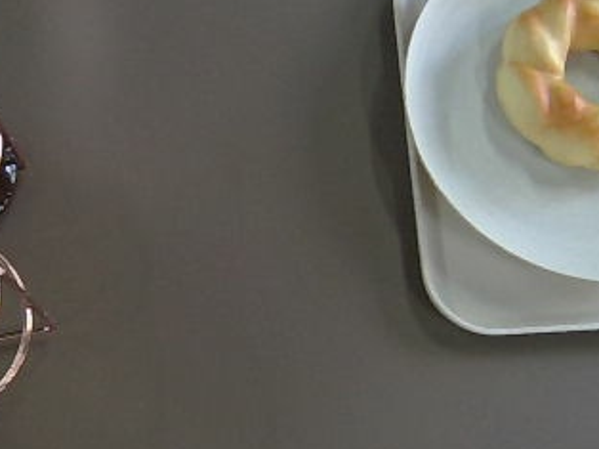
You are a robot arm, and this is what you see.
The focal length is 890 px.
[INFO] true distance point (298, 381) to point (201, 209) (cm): 10.5
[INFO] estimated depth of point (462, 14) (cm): 50.2
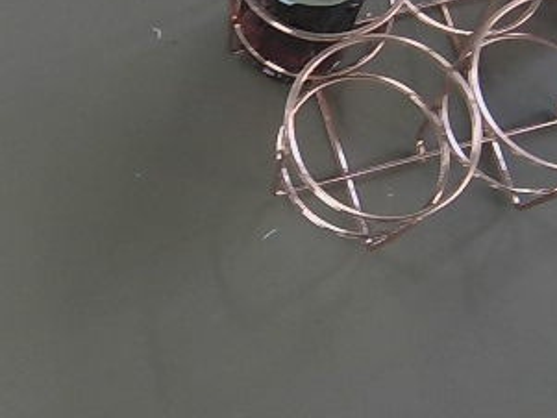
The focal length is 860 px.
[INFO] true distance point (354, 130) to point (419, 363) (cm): 13.5
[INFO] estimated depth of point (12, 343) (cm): 46.7
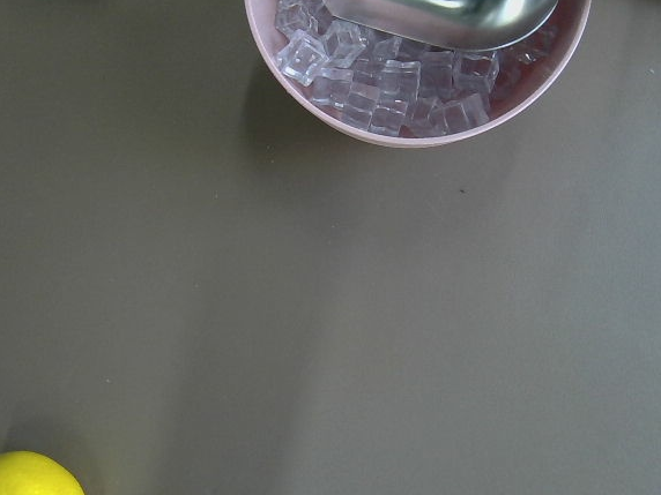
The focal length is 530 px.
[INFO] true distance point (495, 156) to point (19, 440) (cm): 40.4
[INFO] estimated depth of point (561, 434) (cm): 37.0
